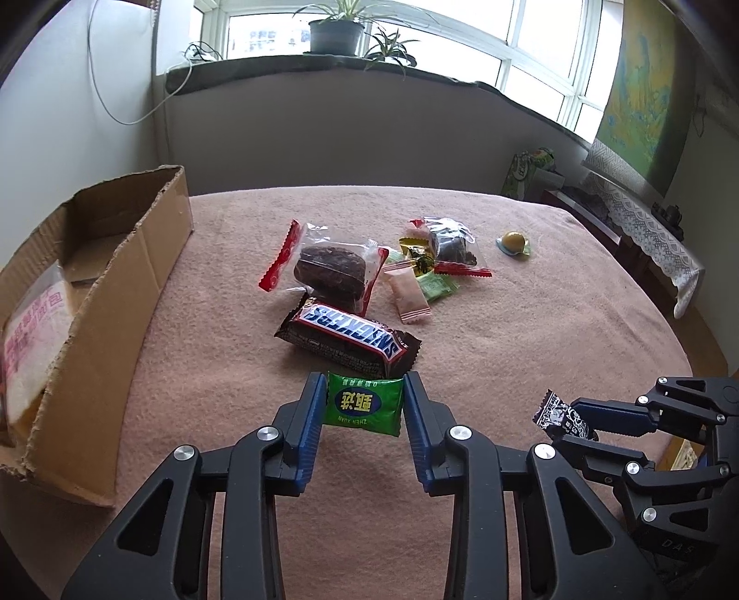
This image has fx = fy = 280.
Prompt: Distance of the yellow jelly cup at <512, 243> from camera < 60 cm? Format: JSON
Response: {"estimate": true}

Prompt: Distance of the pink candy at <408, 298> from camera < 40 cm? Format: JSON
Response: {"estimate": true}

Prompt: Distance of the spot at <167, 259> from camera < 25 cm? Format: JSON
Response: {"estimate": true}

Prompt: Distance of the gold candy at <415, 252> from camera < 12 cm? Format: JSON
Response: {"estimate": false}

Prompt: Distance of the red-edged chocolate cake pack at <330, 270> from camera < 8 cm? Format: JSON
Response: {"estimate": false}

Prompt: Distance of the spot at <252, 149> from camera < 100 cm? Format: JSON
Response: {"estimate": true}

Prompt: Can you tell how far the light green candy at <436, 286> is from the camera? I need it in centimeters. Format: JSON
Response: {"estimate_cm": 20.8}

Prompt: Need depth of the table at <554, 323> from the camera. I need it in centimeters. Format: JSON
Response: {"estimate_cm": 20.6}

